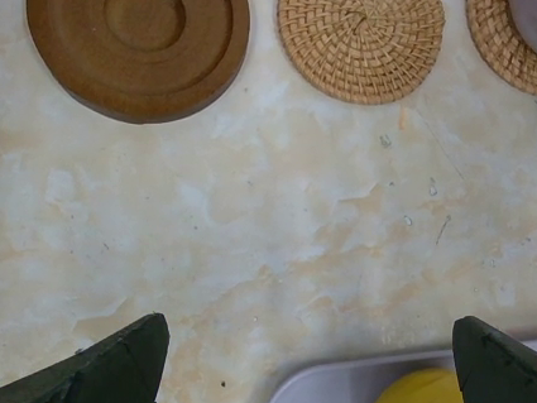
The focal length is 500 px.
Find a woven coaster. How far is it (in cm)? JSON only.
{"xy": [360, 24], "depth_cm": 27.7}
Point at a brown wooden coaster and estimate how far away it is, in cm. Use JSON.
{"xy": [142, 38], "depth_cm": 25.2}
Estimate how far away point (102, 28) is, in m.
0.246
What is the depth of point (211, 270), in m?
0.257
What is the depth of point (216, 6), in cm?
25.7
